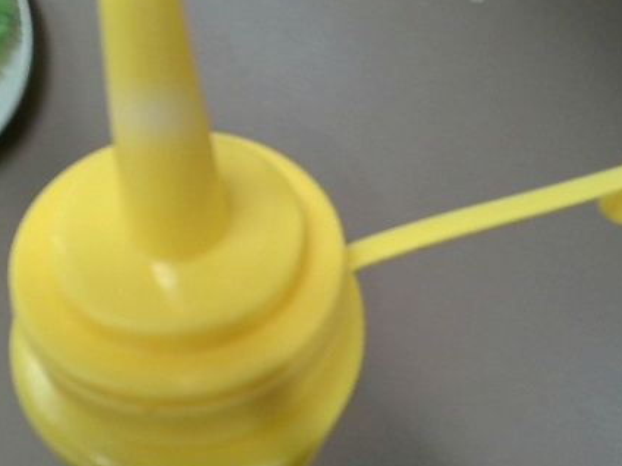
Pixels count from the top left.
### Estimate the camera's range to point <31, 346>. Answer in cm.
6.3 centimeters or so.

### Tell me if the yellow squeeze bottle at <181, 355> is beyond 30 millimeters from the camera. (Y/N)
Y

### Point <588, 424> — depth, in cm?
40.5 centimeters.

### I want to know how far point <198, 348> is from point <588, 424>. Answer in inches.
About 16.4 inches.

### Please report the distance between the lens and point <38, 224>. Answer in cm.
I'd say 7.0 centimeters.

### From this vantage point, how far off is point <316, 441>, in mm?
Roughly 79 millimeters.

